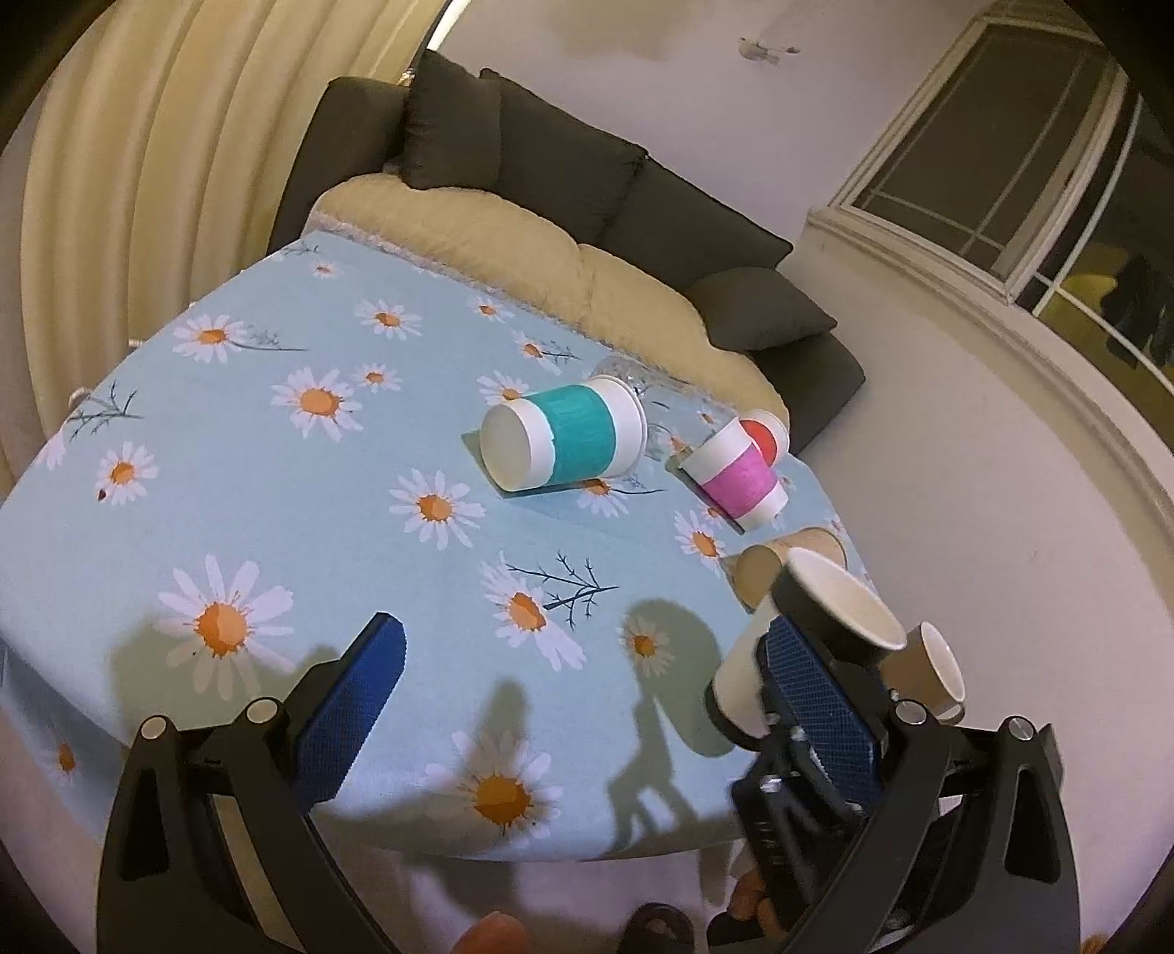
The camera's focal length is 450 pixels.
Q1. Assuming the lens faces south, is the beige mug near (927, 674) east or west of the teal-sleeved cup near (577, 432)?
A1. west

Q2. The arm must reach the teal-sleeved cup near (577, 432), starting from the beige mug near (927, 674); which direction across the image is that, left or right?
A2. left

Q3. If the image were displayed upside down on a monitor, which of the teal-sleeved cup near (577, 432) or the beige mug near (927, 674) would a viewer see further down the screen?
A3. the teal-sleeved cup

